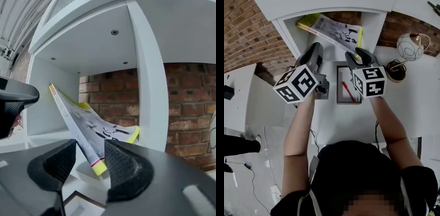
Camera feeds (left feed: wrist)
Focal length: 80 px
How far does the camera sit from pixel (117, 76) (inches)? It's 14.9 in away.
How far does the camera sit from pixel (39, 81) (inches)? It's 7.0 in away.
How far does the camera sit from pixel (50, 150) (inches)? It's 2.6 in away.
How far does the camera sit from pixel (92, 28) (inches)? It's 4.2 in away.
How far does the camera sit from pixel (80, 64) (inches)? It's 9.4 in away.
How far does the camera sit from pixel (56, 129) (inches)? It's 9.8 in away.
